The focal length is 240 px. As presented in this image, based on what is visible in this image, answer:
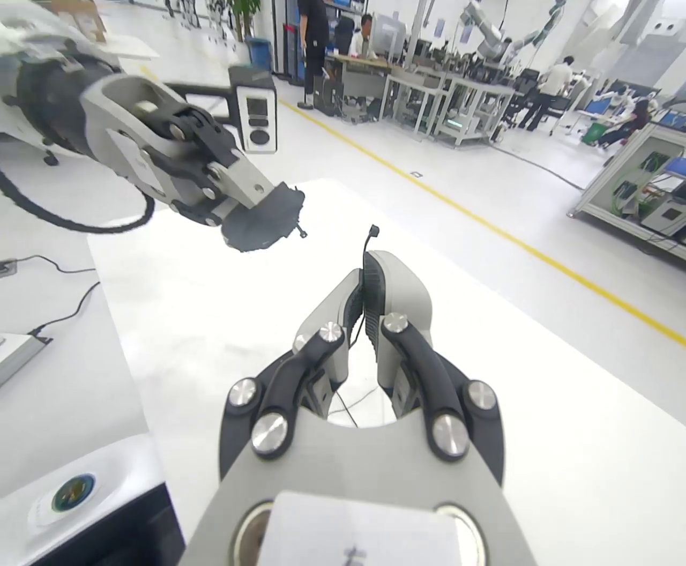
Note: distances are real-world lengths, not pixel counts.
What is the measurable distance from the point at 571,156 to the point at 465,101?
2236 millimetres

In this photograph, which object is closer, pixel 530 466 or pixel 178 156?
pixel 178 156

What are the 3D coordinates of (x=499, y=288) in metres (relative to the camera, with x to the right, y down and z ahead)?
(0.916, 0.161, 1.606)

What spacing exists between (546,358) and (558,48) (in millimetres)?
6081

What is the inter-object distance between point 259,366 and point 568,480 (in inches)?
17.27

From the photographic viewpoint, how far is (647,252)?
2.309 meters

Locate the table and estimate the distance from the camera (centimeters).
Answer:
(482, 349), 42.8 centimeters

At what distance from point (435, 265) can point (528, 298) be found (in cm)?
139.5

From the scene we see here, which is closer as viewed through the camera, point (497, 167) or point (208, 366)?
point (208, 366)

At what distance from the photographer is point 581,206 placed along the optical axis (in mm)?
2607

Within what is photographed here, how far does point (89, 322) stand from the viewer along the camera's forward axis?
0.957 metres

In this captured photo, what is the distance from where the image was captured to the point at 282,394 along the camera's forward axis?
65 mm

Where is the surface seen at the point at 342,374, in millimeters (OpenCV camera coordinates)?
(-8, 41, 88)

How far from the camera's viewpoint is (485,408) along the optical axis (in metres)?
0.065

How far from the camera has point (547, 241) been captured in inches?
83.46

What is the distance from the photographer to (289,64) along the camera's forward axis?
12.560ft

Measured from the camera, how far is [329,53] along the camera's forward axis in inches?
124.61

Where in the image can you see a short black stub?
[301,231]

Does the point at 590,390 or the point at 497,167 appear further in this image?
the point at 497,167
